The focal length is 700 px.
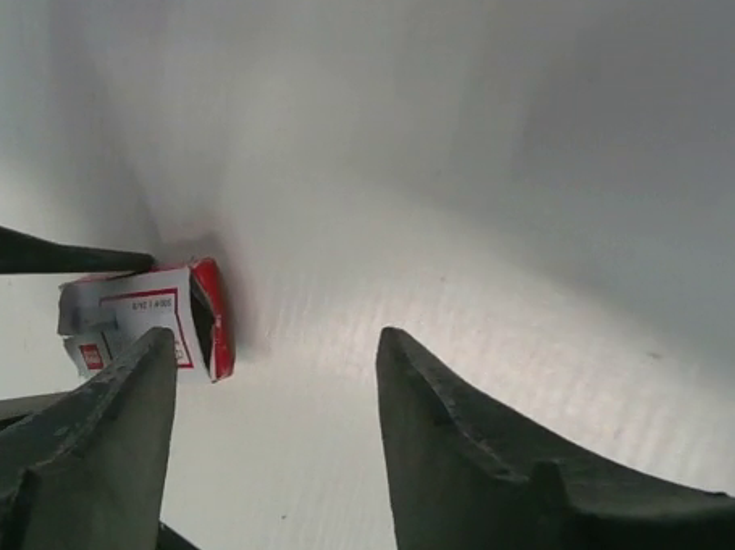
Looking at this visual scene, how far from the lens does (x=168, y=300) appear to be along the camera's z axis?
214 mm

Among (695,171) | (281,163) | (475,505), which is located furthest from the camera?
(281,163)

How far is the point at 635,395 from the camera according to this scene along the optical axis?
16.8 cm

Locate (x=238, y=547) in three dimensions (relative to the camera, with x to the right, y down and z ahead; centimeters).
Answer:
(-4.7, 9.8, 24.8)

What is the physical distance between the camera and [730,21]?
0.466ft

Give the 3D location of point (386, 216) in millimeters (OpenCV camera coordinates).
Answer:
(5, -16, 188)

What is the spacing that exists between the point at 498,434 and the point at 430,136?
0.103 metres

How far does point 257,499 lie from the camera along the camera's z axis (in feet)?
0.779

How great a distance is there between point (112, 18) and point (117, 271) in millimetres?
85

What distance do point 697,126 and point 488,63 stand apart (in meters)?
0.046

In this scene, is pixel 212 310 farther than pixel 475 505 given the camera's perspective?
Yes

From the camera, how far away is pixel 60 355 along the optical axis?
0.279 metres

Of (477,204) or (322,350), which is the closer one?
(477,204)

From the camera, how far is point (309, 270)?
0.671 ft

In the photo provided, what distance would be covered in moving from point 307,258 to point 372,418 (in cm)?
5.0

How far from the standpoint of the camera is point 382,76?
0.180 meters

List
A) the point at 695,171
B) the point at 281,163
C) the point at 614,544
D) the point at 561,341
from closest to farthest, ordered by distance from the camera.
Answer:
the point at 614,544 < the point at 695,171 < the point at 561,341 < the point at 281,163

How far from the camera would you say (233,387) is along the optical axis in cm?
23.2

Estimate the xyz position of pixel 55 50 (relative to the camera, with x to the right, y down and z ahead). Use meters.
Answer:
(-0.114, -0.082, 0.240)

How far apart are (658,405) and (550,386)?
0.94 inches

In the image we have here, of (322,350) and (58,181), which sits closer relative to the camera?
(322,350)

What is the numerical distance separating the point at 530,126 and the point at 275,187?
7.6cm

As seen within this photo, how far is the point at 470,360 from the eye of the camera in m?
0.186
